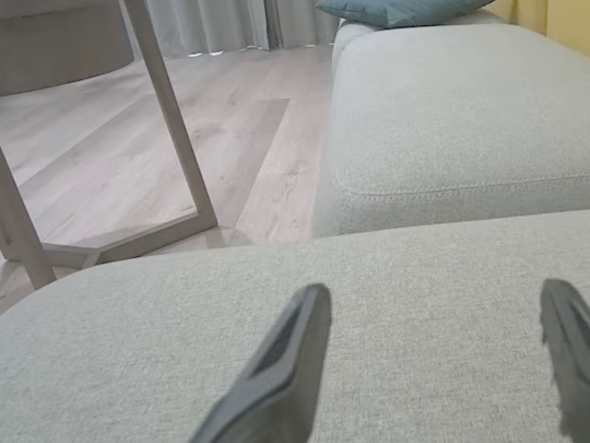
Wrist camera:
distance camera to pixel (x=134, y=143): 213 cm
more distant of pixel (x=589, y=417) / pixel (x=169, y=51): Pixel (x=169, y=51)
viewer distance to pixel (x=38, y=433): 31 cm
